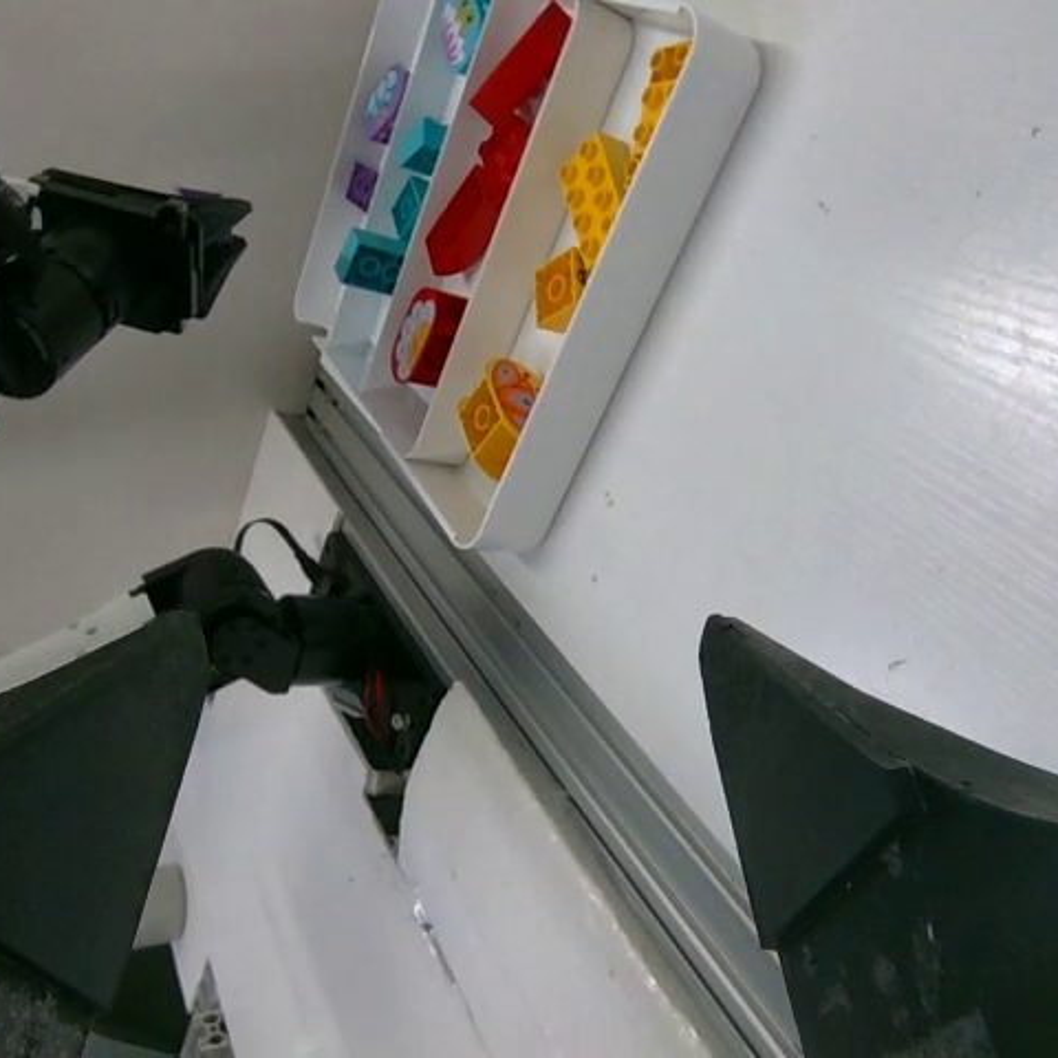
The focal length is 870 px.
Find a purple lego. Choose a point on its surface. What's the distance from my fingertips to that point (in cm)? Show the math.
Where the fingertips would meet: pixel (450, 634), depth ≈ 14.9 cm
Purple lego: pixel (389, 93), depth ≈ 59.5 cm
Ahead = object depth − fingertip depth = 59.5 − 14.9 = 44.6 cm
Right of the fingertips ≈ -6.0 cm
Down from the fingertips ≈ -31.6 cm
Distance = √(ahead² + right² + down²) = √(44.6² + (-6.0)² + (-31.6)²) = 55.0 cm
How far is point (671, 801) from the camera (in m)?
0.38
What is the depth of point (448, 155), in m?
0.52
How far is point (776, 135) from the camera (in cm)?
35.9
